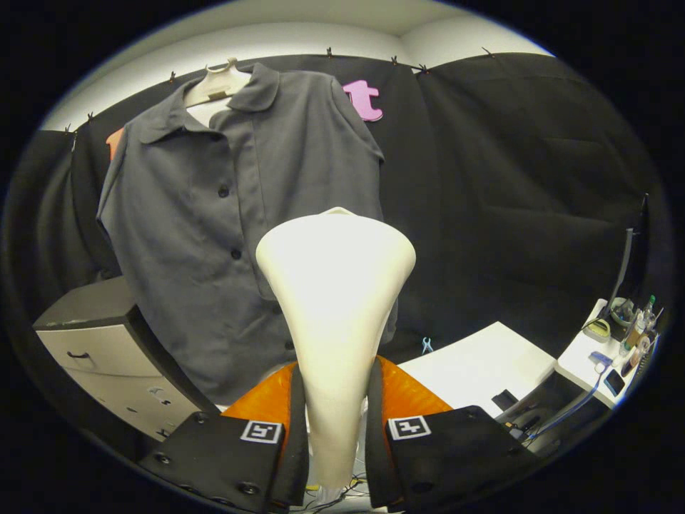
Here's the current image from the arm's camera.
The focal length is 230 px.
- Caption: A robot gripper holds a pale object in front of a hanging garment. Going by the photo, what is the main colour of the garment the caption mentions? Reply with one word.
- Grey
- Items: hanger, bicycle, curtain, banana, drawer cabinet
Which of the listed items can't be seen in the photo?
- Bicycle and banana
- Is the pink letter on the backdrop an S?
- No, it's a t.
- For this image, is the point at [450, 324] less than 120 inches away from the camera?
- yes
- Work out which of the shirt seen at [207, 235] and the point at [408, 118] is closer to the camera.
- the shirt seen at [207, 235]
